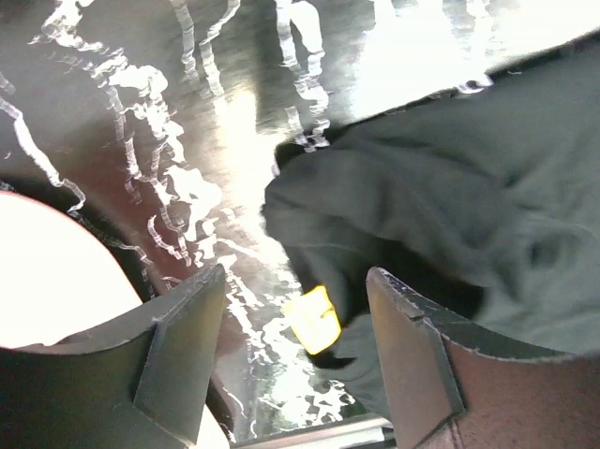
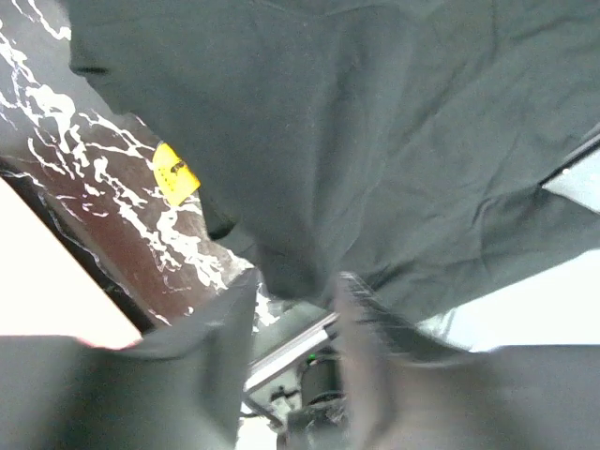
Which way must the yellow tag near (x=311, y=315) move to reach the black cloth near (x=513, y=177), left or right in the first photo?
Right
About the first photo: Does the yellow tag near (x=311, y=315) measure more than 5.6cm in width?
No
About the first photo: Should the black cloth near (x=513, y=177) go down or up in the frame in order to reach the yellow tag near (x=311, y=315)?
Down
